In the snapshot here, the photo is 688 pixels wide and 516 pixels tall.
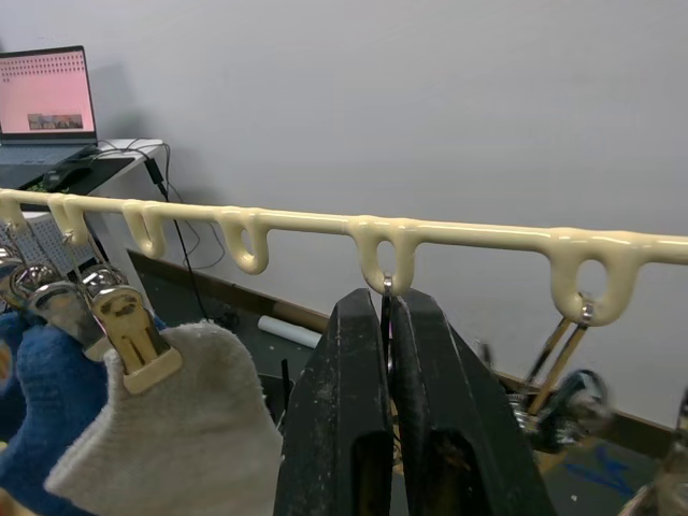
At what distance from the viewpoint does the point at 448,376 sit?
0.068m

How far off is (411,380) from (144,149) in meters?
1.070

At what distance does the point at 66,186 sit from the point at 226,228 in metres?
0.982

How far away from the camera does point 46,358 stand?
0.155 metres

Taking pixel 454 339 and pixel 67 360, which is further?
pixel 67 360

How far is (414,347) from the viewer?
74 mm

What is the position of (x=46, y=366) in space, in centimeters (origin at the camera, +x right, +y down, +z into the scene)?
(-11.1, 4.1, 15.5)

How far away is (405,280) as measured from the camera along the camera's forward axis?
0.092m

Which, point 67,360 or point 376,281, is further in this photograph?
point 67,360

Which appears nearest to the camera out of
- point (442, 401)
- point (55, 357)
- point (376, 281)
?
point (442, 401)

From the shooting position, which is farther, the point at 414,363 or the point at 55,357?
the point at 55,357

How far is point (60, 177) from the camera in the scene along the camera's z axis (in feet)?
2.955

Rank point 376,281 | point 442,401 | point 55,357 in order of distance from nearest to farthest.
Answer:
point 442,401 → point 376,281 → point 55,357

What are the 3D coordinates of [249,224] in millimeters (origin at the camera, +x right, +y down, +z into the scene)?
(-24, -8, 107)

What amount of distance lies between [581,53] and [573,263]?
2.431 feet

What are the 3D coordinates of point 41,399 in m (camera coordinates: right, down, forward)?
(-0.115, 0.054, 0.157)

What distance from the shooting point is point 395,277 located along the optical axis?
93 millimetres

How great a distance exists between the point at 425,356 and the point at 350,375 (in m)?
0.014

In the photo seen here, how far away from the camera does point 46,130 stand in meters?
1.058

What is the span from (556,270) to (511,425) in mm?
37

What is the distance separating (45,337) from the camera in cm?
15.7

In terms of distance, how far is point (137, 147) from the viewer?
39.46 inches
